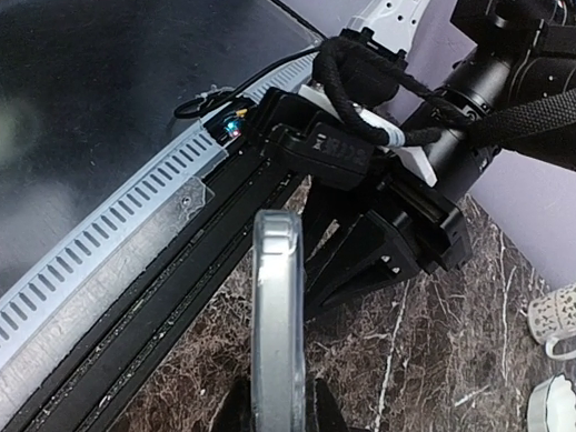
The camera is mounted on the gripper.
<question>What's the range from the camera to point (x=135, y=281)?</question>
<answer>approx. 29.6cm</answer>
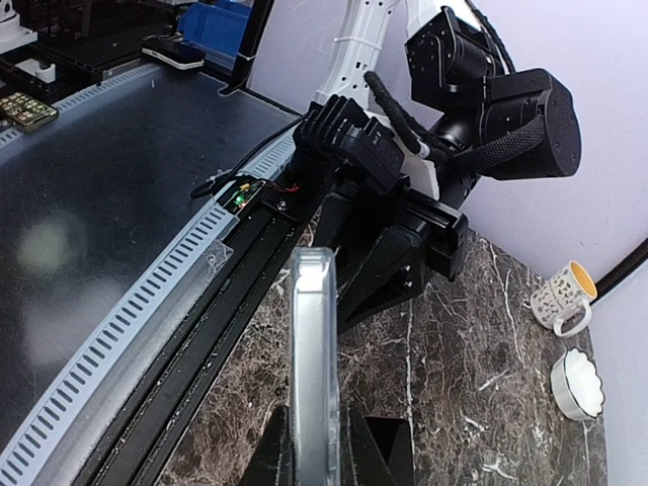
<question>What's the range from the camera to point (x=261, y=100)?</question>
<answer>approx. 69.2cm</answer>
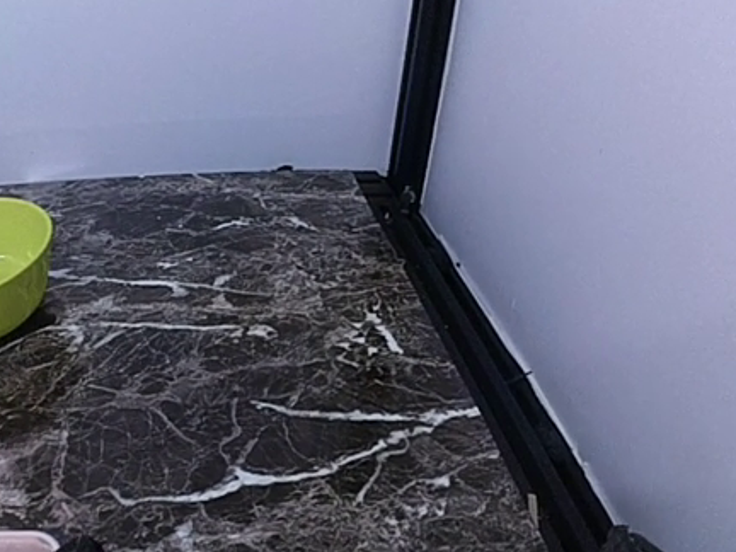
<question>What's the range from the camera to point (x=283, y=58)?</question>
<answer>approx. 49.5cm</answer>
